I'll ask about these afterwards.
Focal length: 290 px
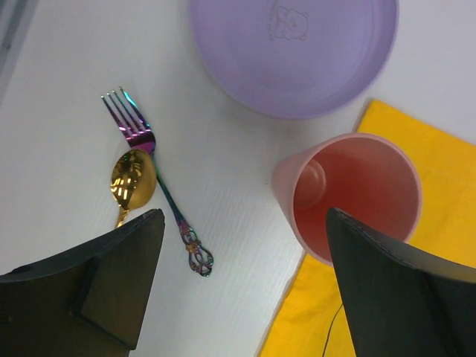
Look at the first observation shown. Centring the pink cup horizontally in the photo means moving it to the left.
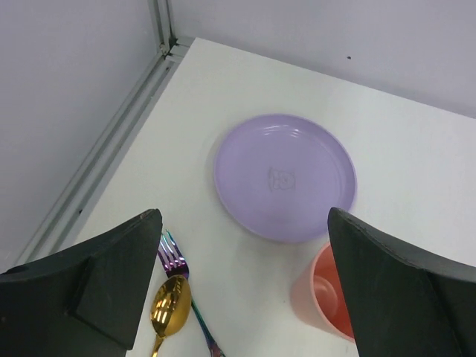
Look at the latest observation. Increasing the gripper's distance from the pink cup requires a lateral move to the left.
